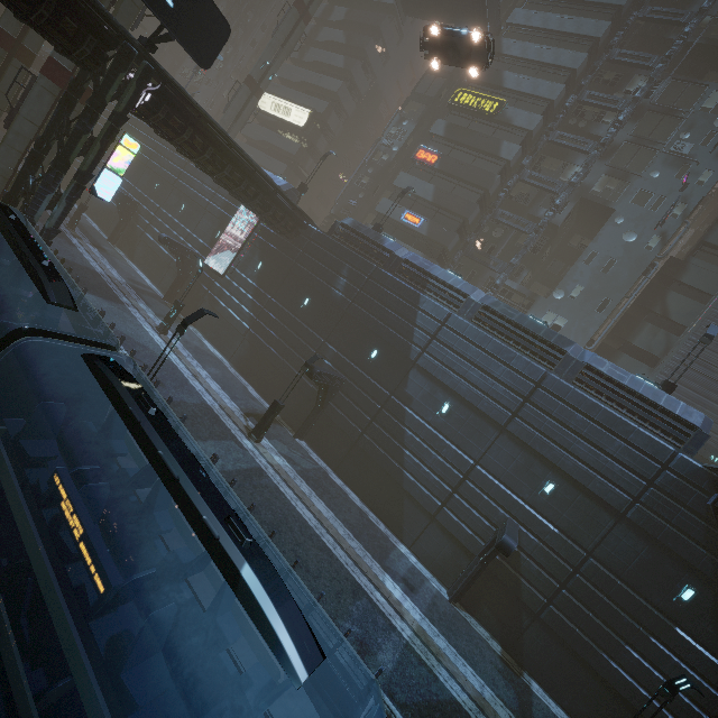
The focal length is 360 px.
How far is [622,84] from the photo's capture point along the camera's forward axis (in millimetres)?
31453

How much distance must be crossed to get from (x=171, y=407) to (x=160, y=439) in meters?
12.7

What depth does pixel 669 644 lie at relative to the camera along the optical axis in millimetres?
14445

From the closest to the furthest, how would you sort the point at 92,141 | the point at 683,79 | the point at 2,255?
the point at 2,255
the point at 92,141
the point at 683,79

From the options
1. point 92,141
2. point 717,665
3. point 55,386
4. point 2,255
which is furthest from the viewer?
point 92,141

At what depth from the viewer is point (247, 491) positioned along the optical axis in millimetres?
14875

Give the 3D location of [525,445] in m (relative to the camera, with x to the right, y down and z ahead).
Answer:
(8.39, 4.38, 18.08)

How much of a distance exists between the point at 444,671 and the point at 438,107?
151 ft

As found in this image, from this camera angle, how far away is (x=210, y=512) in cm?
484

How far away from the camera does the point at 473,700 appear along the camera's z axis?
500 inches

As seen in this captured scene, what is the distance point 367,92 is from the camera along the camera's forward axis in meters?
47.2

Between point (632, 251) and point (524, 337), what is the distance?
17.5 meters

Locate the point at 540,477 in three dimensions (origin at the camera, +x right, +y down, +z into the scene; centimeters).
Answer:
(886, 579, 1756)

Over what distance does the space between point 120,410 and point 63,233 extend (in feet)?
107

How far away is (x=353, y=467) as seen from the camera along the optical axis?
70.8 ft

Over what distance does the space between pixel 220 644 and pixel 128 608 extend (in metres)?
1.45

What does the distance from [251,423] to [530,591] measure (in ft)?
53.5

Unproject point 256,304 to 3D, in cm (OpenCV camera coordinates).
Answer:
(-773, -410, 2703)

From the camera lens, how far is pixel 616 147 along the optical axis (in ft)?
101

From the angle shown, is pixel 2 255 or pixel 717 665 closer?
pixel 2 255

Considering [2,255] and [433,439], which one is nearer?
[2,255]

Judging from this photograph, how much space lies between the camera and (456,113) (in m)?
34.7

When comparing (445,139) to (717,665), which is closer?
(717,665)
